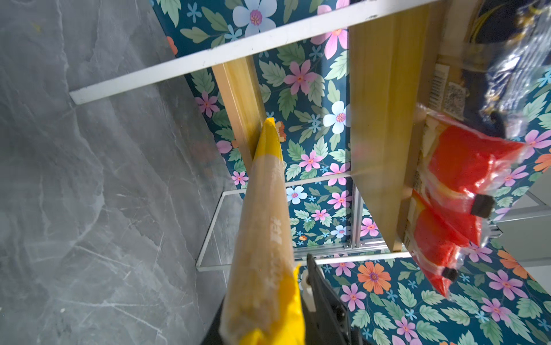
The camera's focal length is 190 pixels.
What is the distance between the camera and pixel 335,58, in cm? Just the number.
43.1
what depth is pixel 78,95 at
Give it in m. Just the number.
0.188
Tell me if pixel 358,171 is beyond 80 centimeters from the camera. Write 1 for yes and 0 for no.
0
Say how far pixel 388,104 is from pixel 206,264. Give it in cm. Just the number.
39.0
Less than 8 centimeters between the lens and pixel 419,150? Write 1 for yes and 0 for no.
0
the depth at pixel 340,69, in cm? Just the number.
44.5
